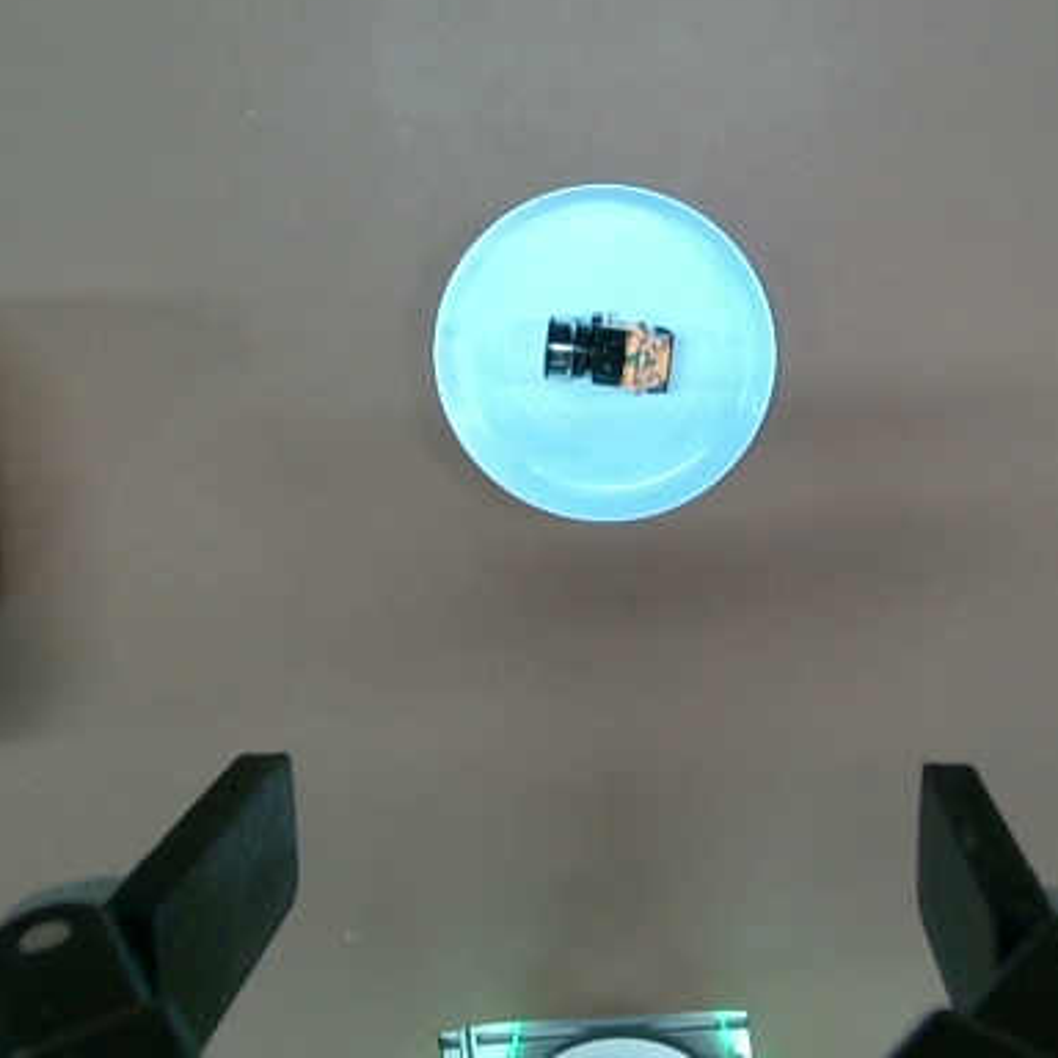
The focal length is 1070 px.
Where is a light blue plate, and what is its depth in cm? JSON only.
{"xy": [579, 450], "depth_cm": 60.1}
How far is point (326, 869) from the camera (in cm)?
65.1
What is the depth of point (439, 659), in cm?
62.7
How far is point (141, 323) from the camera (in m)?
0.582
